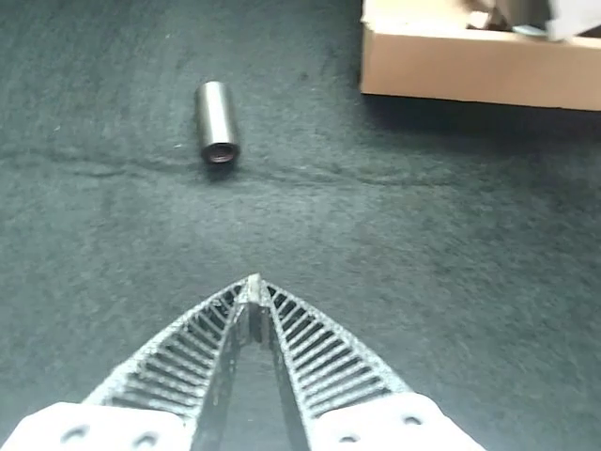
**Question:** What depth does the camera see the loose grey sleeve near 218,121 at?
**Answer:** About 0.181 m.

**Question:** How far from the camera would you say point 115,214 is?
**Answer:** About 0.178 m.

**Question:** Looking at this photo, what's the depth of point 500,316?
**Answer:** About 0.165 m.

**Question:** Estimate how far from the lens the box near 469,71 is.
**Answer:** About 0.184 m.

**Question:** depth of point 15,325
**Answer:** About 0.161 m.

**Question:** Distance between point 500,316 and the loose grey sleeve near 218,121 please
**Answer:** About 0.138 m.

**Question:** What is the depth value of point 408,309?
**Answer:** About 0.165 m.

